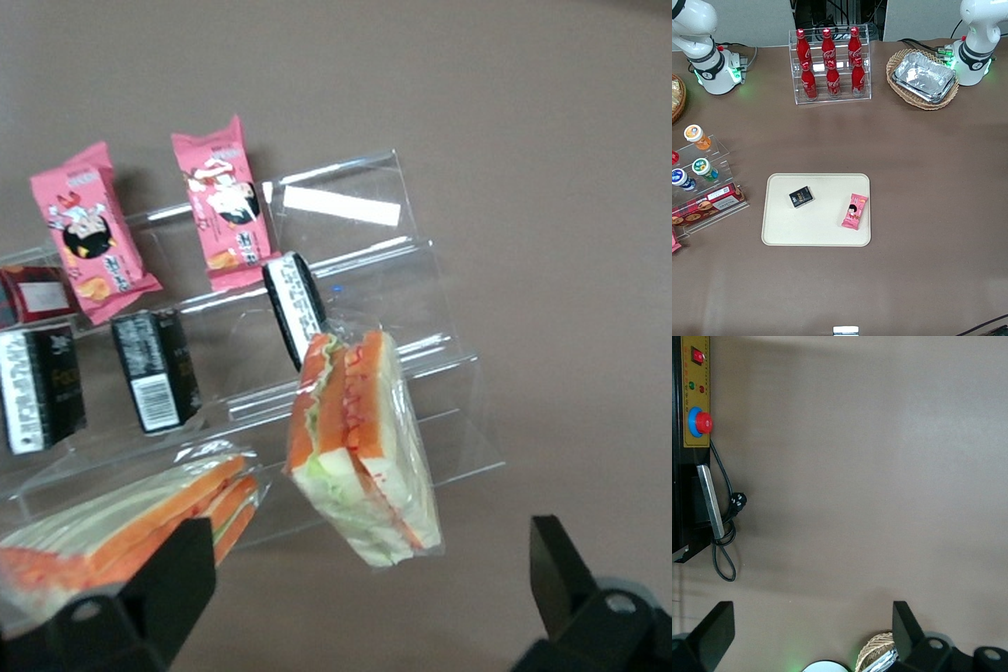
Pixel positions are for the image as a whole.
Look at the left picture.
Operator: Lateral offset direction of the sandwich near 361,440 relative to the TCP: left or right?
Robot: left
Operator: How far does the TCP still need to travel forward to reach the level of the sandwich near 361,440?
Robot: 0.079 m
